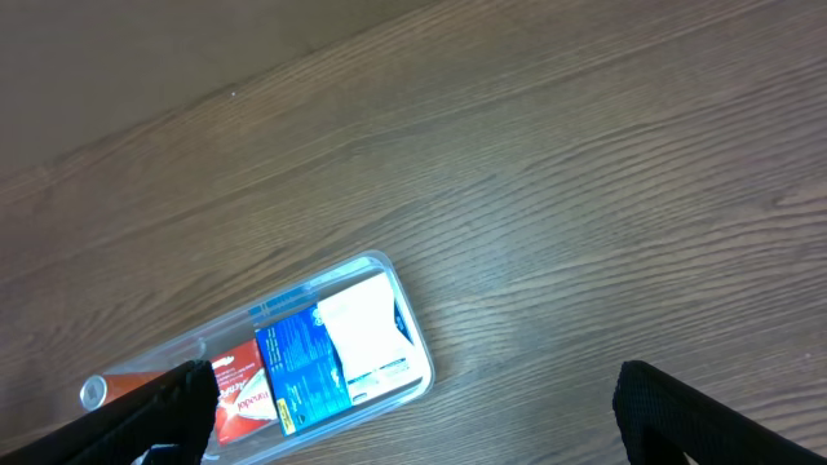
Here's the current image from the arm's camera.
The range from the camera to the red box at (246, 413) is 434 mm.
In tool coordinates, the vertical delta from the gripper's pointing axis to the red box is 283 mm down.
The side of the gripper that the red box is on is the left.
